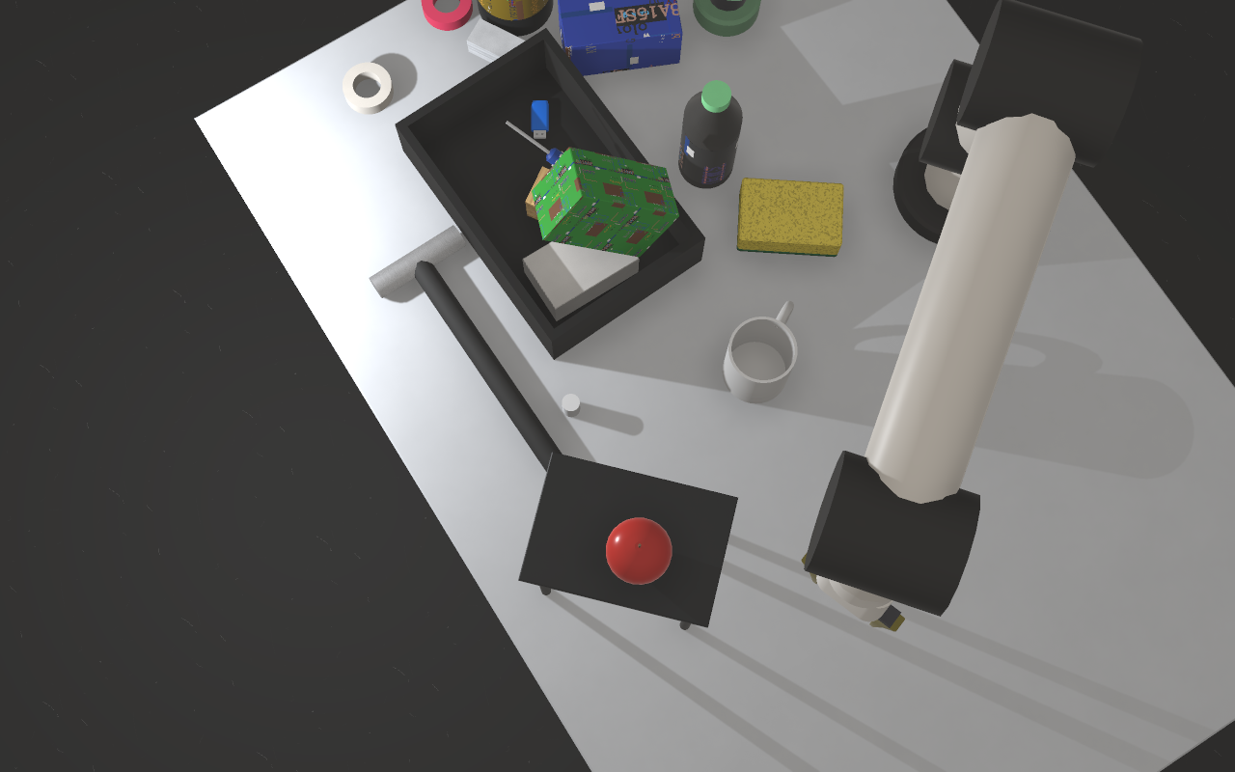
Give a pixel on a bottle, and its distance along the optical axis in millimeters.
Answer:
[709, 136], 1673 millimeters

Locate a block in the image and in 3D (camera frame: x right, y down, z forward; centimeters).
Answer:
(491, 41), at (-14.3, -39.1, 181.7)

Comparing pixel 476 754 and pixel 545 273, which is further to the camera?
pixel 476 754

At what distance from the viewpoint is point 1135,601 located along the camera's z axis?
5.561 feet

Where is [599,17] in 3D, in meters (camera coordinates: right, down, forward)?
(-0.020, -0.407, 1.772)

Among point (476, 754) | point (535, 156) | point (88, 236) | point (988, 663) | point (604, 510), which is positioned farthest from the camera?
point (88, 236)

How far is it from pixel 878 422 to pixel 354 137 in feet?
2.54

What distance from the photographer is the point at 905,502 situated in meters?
1.29

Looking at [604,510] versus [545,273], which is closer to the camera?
[604,510]

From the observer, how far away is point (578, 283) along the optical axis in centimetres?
172.5

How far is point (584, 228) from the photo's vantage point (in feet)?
5.46

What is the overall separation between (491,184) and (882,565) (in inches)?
28.45

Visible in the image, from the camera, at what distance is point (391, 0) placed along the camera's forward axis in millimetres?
2725

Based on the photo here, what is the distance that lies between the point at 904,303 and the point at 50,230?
1514mm

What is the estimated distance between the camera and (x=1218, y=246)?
8.618ft

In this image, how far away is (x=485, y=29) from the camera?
1821 millimetres

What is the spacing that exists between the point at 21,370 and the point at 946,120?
1624 millimetres

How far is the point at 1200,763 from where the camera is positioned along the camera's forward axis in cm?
242.4

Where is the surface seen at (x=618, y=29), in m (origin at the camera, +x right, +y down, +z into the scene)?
(0.002, -0.394, 1.768)
